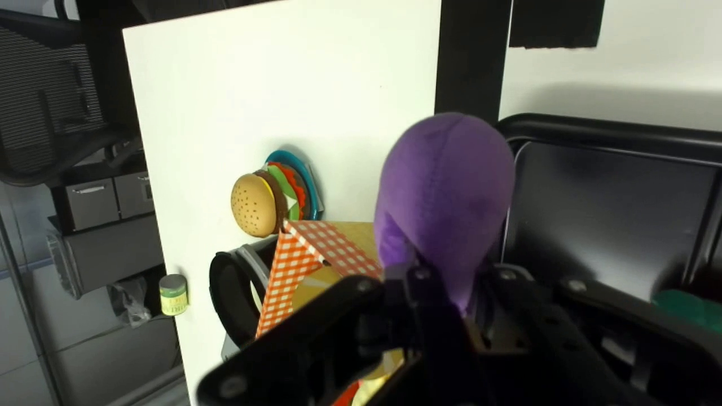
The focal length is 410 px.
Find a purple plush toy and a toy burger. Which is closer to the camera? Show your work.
Purple plush toy: at (447, 173), depth ≈ 14.4 cm
Toy burger: at (274, 195), depth ≈ 39.1 cm
Depths: 14.4 < 39.1
Closer: purple plush toy
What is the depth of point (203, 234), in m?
0.64
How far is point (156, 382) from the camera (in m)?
1.92
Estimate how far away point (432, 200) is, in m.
0.14
